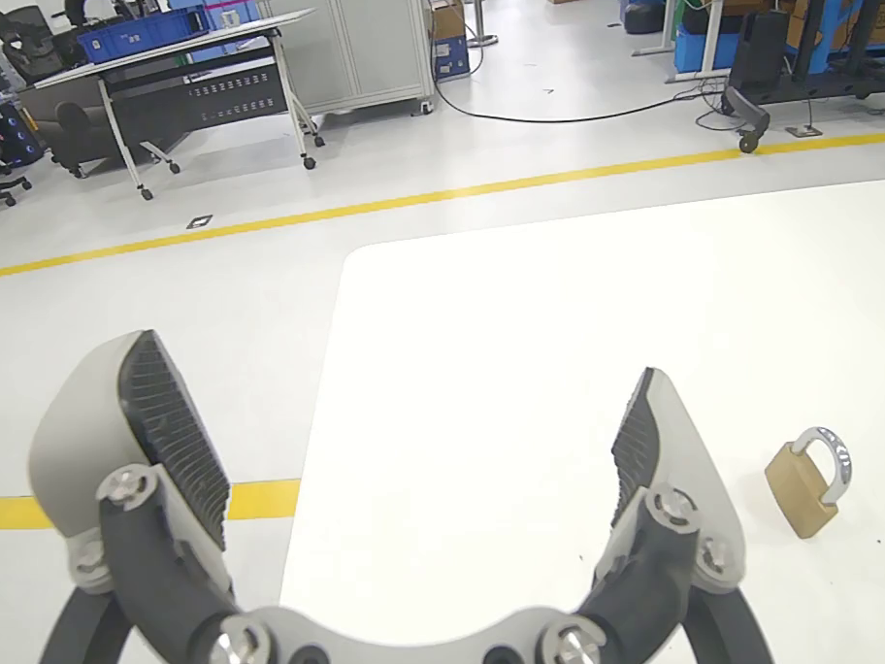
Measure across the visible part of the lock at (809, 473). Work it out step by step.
Physical size ≈ 4.3 cm
Endpoints: (790, 442), (836, 514)
Size in pixels = √((836 - 790)² + (514 - 442)²) = 85 px
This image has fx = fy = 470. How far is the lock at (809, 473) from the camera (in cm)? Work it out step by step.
Depth = focal length · physical size / size in pixels = 470 · 4.3 / 85 = 23.8 cm
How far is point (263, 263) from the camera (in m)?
1.966
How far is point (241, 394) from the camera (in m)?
1.437
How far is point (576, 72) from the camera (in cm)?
326.8
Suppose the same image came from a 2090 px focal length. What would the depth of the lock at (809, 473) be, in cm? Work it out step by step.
Depth = focal length · physical size / size in pixels = 2090 · 4.3 / 85 = 105.7 cm
